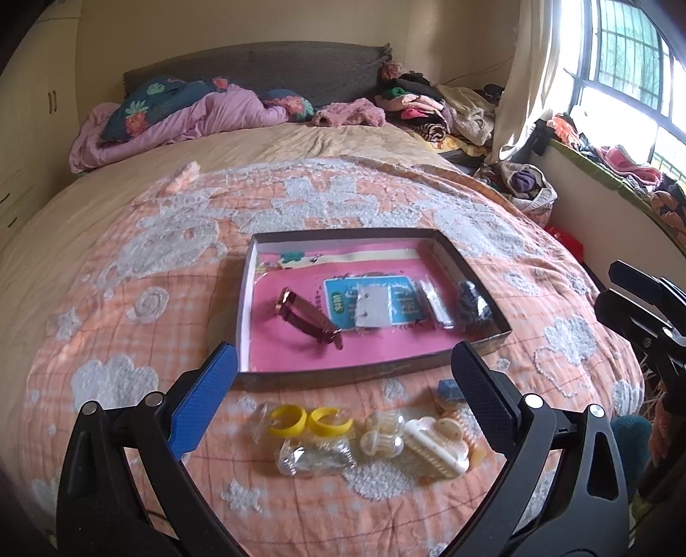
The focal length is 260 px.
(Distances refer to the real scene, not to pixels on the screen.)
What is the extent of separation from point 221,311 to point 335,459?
0.217 meters

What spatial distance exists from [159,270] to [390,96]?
1790mm

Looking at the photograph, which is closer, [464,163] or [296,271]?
[296,271]

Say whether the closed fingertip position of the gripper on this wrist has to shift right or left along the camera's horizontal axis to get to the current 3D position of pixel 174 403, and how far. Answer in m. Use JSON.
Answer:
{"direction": "left", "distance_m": 0.051}

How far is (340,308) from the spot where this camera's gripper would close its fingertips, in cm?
19.0

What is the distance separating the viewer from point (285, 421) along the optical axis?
197 mm

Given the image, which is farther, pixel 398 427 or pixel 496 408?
pixel 398 427

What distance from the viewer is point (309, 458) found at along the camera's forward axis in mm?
178

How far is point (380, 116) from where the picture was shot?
1.315m

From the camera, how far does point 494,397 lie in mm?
70

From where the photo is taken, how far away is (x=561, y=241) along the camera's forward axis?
4.136 feet

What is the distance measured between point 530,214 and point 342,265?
1418 millimetres

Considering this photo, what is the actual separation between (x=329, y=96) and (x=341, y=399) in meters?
2.011

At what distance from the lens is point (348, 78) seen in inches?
62.72

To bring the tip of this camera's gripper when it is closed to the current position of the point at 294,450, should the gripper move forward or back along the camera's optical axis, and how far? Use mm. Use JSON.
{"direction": "forward", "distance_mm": 48}

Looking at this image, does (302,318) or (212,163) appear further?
(212,163)

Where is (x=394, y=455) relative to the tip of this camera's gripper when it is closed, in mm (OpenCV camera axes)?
(45, 120, 52)

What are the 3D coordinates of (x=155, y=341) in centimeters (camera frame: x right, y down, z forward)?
(-22.7, 8.3, 25.4)

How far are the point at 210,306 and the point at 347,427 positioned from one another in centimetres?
22.3

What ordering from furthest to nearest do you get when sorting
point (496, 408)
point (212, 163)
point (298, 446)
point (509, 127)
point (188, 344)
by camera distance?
point (509, 127), point (212, 163), point (188, 344), point (298, 446), point (496, 408)

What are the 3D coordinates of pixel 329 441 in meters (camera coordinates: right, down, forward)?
(-0.010, 0.140, 0.188)

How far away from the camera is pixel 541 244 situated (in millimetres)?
487

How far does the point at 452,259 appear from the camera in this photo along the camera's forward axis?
1.273ft

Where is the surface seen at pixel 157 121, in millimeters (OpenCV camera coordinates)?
(-962, -791, 956)

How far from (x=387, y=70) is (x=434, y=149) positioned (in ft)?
2.582

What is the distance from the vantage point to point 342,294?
0.336 meters

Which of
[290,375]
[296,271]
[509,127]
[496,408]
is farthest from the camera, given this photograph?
[509,127]
